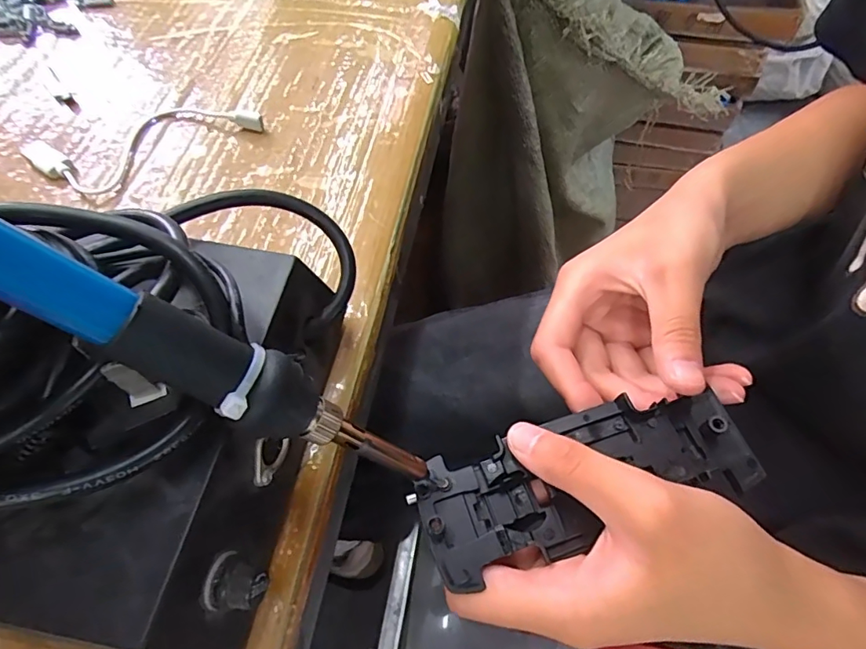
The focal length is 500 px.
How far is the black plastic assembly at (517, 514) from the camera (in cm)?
19.2
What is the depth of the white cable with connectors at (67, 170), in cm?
27.6
